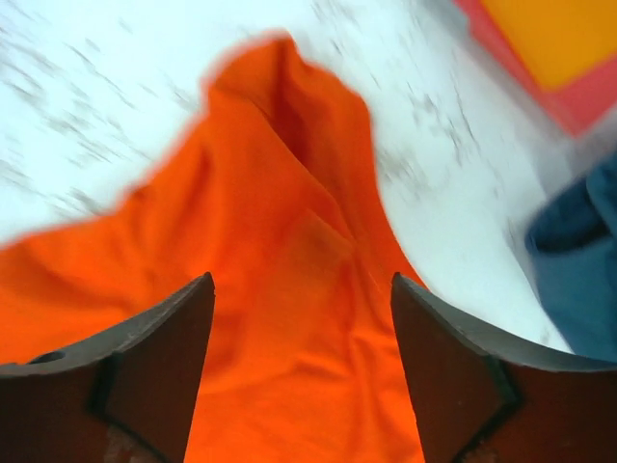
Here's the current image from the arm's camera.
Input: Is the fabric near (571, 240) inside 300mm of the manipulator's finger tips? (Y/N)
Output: Y
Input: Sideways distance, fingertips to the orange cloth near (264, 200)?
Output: Left: 22mm
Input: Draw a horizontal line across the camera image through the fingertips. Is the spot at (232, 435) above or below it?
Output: Below
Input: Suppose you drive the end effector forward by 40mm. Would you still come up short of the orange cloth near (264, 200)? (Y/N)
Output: Y
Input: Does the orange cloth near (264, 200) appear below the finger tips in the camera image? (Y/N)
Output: N
